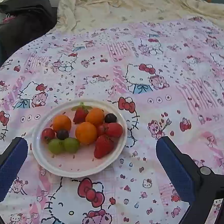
**How wide should I open the fingers to get around the strawberry near (103, 146)?**
0.03 metres

**In this picture, how far from the camera is the crumpled sheet near (149, 0)?**
1.12 metres

**Which has the larger distance to the camera, the bedcover near (187, 87) or the plate near (57, 168)?**
The bedcover

